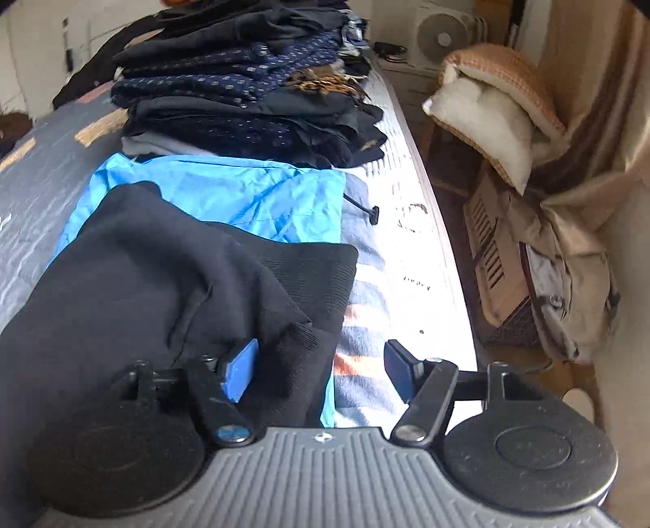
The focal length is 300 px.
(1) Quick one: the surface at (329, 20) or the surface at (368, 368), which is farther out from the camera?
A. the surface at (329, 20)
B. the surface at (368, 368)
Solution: A. the surface at (329, 20)
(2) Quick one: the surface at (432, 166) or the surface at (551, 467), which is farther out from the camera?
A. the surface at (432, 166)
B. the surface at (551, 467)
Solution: A. the surface at (432, 166)
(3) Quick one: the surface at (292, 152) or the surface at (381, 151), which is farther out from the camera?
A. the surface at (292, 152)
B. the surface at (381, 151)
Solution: B. the surface at (381, 151)
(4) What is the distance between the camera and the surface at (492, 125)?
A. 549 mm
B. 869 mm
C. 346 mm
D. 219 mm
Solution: A. 549 mm
